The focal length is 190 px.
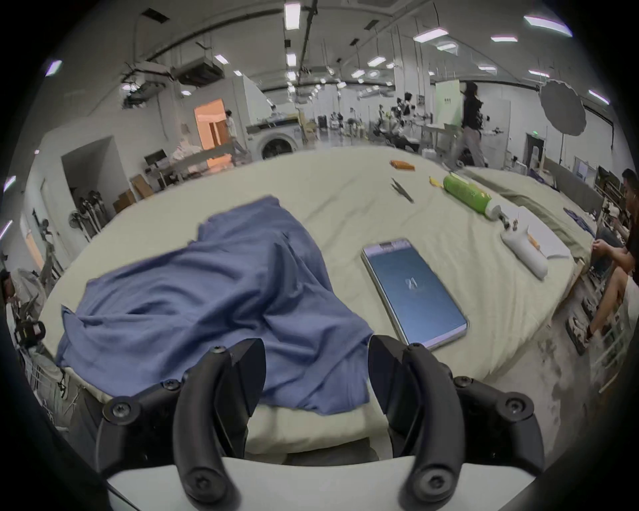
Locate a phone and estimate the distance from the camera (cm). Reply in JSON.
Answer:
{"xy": [413, 290], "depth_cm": 18.5}

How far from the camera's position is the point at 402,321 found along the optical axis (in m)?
0.161

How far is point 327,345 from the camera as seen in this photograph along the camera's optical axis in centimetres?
15.5

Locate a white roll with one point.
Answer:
(525,255)

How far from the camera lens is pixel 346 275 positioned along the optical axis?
0.224 metres

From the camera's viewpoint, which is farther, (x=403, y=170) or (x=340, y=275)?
(x=403, y=170)

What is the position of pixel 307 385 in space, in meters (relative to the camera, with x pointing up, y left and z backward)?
(-0.107, 0.010, -0.134)

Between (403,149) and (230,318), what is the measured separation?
16.616 feet

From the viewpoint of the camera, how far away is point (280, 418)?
113mm

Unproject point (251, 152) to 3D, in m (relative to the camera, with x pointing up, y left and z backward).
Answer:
(1.149, 0.757, -1.819)

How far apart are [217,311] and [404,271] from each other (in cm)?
21.2

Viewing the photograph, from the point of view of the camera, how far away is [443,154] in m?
3.860

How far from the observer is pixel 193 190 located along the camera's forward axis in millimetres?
722

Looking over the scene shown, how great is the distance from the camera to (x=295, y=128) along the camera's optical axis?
1725 mm

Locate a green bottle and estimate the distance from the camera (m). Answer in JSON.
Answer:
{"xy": [466, 194], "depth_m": 0.338}

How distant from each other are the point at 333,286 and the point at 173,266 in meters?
0.283

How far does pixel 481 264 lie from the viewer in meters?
0.203

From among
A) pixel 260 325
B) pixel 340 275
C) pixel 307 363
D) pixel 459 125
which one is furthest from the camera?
pixel 459 125

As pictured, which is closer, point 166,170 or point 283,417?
point 283,417

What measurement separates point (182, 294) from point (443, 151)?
616.7 centimetres
